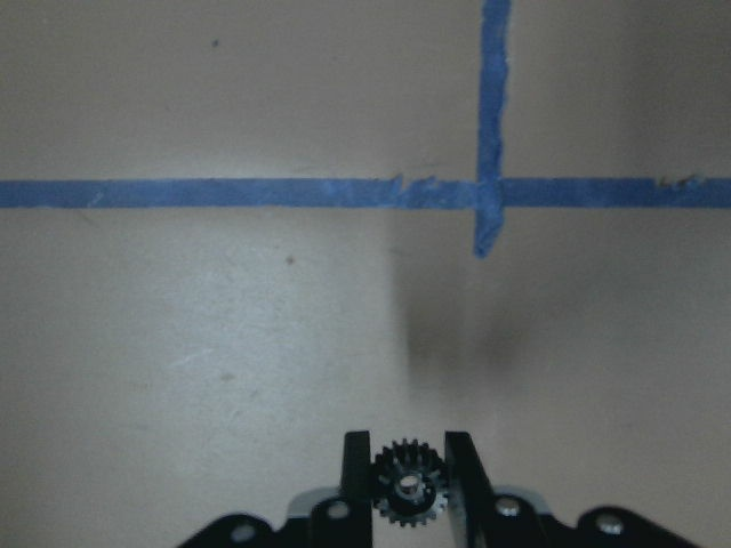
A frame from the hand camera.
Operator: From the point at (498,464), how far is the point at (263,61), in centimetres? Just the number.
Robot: 16.8
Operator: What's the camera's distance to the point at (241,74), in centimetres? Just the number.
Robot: 18.1
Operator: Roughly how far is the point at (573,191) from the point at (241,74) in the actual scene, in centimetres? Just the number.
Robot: 12.0
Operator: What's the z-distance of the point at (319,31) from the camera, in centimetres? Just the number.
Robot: 17.7
